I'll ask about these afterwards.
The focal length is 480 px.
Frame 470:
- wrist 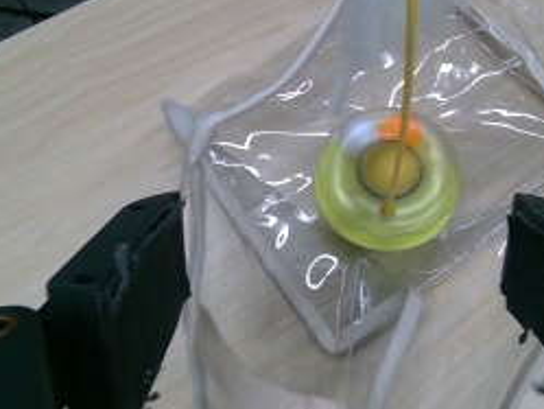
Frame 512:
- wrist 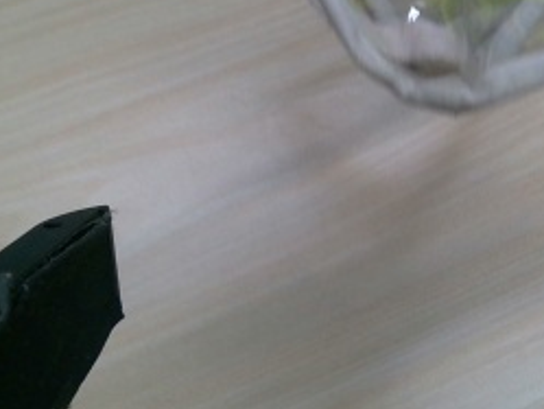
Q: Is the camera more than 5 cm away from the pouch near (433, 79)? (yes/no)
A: yes
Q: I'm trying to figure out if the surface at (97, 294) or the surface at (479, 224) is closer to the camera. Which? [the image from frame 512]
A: The surface at (97, 294) is nearer the lens.
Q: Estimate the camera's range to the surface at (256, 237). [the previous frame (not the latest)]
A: 32.5 cm from the camera.
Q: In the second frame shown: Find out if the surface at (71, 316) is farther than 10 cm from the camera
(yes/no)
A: no
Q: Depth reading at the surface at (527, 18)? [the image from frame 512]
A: The depth is 17.8 cm.
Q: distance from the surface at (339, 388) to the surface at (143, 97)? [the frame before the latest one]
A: Straight line: 25.7 cm.
